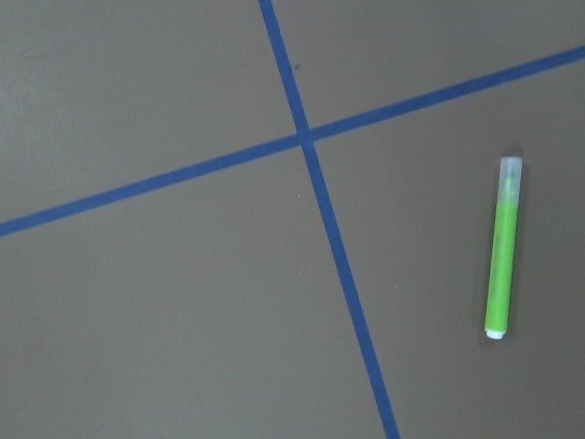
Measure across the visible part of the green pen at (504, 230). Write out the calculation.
Real size ≈ 13.7 cm
Opposite edges: (494, 339), (512, 157)
Size in pixels = √((512 - 494)² + (339 - 157)²) = 183 px
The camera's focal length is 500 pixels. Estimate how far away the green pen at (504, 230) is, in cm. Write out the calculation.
Depth = focal length · real size / size in pixels = 500 · 13.7 / 183 = 37.4 cm
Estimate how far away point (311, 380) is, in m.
0.387
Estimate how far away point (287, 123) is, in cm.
39.7
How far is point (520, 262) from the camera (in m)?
0.387
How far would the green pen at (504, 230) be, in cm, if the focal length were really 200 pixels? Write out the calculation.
Depth = focal length · real size / size in pixels = 200 · 13.7 / 183 = 15.0 cm
